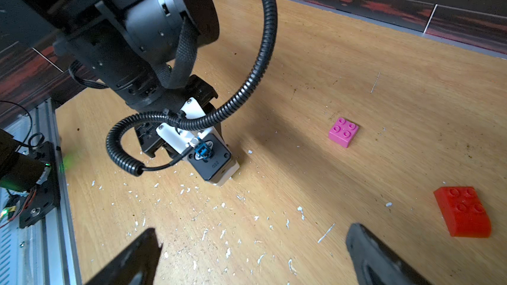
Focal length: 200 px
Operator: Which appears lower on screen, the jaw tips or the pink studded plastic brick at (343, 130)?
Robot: The jaw tips
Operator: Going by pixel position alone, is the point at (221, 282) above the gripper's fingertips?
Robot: No
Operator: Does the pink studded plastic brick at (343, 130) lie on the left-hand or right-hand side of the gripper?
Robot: Right
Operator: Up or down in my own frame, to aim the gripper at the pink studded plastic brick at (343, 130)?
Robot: Down
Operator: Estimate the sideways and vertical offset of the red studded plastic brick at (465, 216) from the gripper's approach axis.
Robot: Right: 23 cm, then down: 9 cm
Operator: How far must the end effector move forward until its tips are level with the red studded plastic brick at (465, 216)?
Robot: 9 cm
